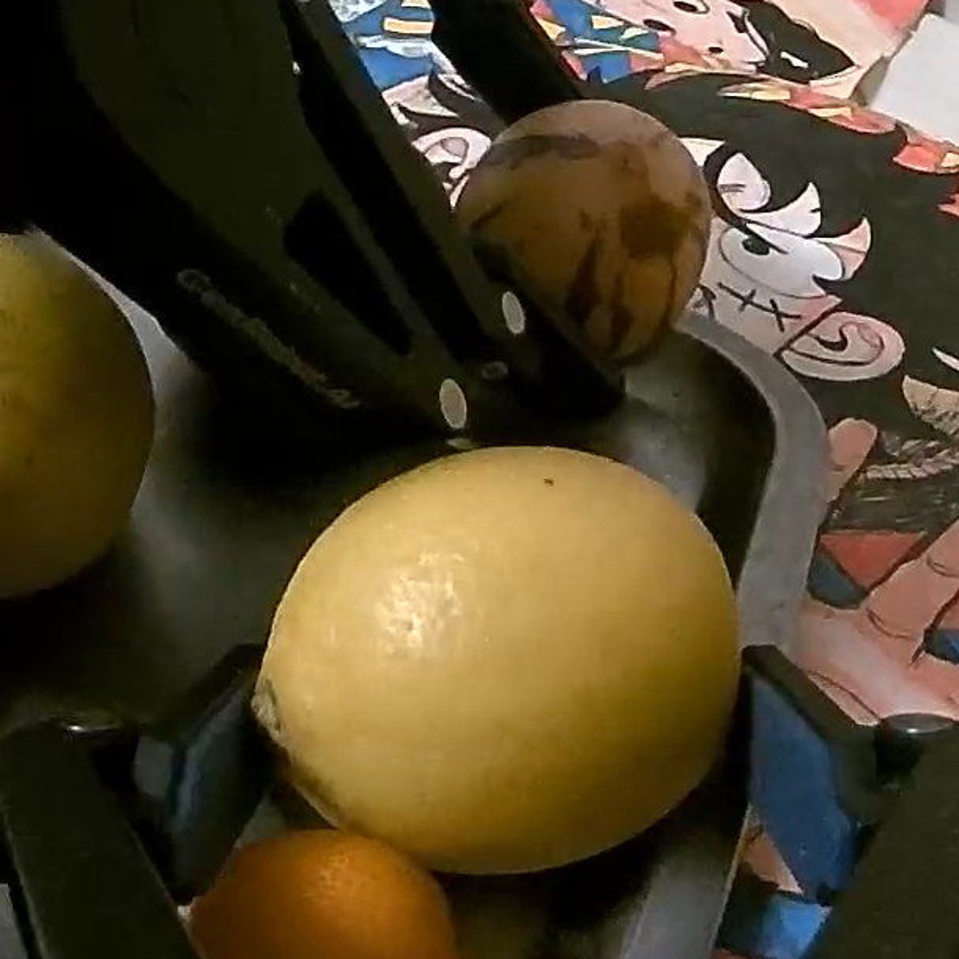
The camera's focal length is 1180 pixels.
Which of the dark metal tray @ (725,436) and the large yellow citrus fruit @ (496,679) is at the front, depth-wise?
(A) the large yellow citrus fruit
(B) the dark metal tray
(A)
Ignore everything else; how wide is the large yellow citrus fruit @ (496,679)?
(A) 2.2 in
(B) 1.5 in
(A)
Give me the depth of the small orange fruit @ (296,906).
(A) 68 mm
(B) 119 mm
(B)
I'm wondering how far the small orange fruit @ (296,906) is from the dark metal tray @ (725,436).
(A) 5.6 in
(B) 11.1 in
(A)
